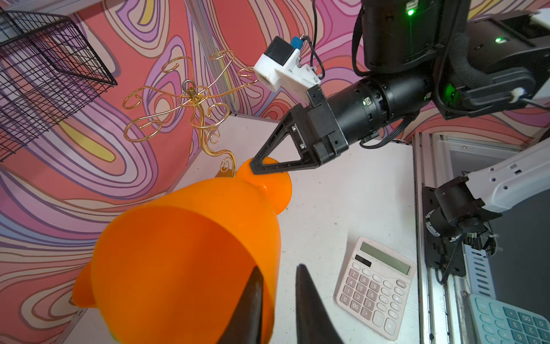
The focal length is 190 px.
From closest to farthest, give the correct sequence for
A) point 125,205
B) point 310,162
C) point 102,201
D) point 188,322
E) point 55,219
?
point 188,322, point 310,162, point 55,219, point 102,201, point 125,205

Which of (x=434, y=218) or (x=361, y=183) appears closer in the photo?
(x=434, y=218)

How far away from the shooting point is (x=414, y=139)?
24.78 inches

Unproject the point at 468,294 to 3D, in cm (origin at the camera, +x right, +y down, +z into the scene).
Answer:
(37.9, 23.3, 38.0)

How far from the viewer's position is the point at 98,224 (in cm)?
49.1

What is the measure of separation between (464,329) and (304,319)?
1.669ft

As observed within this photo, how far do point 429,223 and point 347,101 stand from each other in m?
0.408

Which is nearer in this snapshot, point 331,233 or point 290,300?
point 290,300

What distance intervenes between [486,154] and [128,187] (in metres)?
1.041

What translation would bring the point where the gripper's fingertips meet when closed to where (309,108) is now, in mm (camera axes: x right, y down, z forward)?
(35, -110, 106)

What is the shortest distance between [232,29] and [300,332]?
2.449 feet

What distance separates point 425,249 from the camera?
438mm

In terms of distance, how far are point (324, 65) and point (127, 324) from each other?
0.655 metres

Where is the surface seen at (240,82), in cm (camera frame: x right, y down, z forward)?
(-14.6, -32.4, 76.5)

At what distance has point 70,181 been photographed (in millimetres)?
426

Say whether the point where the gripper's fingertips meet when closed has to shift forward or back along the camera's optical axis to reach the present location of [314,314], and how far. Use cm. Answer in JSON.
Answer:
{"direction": "back", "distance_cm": 2.9}

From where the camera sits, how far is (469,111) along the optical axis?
0.174 metres

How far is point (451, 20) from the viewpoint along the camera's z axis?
0.494ft

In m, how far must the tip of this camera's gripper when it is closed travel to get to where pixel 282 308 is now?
0.394

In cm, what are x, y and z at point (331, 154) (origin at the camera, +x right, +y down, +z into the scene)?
(5.2, -1.3, 18.4)

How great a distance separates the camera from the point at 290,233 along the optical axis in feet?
1.655

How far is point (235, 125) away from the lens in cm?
78.1

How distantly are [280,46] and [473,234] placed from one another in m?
0.575

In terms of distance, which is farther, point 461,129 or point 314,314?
point 461,129

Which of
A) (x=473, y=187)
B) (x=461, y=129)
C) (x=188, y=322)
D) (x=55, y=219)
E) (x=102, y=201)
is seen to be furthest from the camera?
(x=461, y=129)

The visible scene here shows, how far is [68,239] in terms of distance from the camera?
44.1cm

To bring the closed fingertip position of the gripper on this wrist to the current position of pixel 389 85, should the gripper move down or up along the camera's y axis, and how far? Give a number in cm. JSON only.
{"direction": "up", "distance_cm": 12.9}
